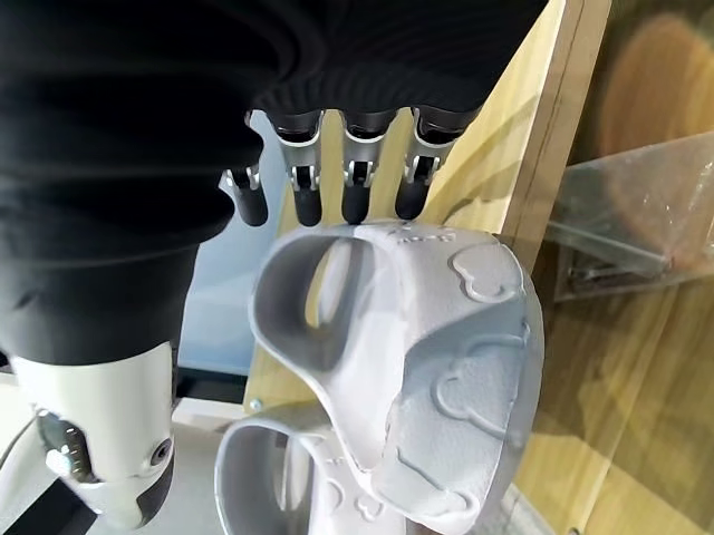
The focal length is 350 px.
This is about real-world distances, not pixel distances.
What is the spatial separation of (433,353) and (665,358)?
237mm

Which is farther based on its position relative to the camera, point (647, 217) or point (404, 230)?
point (647, 217)

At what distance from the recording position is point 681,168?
0.728 ft

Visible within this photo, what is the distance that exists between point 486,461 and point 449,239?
2.28 inches

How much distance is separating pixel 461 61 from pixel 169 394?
0.298 feet

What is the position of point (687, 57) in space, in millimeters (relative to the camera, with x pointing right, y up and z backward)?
(223, 146, -219)

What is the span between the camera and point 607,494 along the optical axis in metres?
0.247

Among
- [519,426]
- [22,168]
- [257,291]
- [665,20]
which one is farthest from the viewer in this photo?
[665,20]

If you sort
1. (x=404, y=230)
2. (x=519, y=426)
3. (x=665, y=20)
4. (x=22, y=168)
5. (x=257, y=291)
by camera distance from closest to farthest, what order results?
1. (x=22, y=168)
2. (x=519, y=426)
3. (x=404, y=230)
4. (x=257, y=291)
5. (x=665, y=20)

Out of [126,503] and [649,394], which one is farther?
[649,394]

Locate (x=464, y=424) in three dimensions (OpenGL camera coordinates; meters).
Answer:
(0.028, -0.032, -0.080)

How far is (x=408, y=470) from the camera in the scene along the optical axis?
0.083 metres

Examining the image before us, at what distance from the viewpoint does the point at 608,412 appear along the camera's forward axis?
0.250 meters

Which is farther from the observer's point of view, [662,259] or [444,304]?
[662,259]

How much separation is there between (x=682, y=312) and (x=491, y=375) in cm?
22.7

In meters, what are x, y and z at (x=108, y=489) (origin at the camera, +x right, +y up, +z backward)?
(-0.052, -0.046, -0.079)

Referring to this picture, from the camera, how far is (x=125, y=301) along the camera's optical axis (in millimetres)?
61

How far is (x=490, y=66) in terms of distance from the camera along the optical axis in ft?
0.217

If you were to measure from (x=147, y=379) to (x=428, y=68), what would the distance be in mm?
82

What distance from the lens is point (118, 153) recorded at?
0.046m

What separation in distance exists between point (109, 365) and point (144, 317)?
11mm

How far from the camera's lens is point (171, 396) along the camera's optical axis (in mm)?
82

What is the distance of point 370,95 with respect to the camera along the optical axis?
2.82 inches
